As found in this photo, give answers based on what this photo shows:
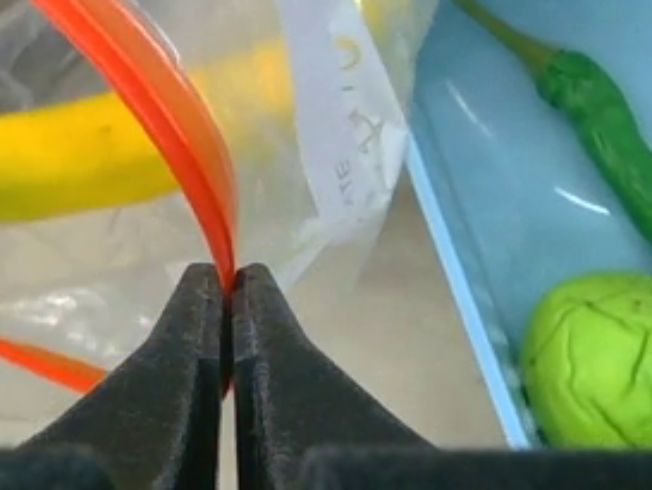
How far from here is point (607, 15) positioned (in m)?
0.385

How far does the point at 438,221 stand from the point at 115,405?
226 millimetres

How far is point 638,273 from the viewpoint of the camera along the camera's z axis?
12.97 inches

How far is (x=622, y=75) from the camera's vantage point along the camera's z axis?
380mm

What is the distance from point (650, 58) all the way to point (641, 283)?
4.16 inches

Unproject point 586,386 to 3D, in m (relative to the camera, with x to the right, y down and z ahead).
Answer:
(0.081, 0.044, 0.306)

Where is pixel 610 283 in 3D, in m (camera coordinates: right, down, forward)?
(0.094, 0.012, 0.323)

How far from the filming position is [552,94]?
1.213 ft

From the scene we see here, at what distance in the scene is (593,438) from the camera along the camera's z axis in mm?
306

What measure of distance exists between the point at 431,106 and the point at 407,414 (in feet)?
0.410

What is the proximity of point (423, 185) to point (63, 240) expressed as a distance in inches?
6.81

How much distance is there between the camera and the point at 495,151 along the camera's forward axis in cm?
38.3

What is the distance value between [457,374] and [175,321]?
27.4 centimetres

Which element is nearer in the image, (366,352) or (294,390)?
(294,390)

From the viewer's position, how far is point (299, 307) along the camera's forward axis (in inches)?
15.51

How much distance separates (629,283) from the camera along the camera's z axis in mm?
322

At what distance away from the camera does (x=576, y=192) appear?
37.4 cm

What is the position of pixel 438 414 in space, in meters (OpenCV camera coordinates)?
(0.043, 0.065, 0.376)
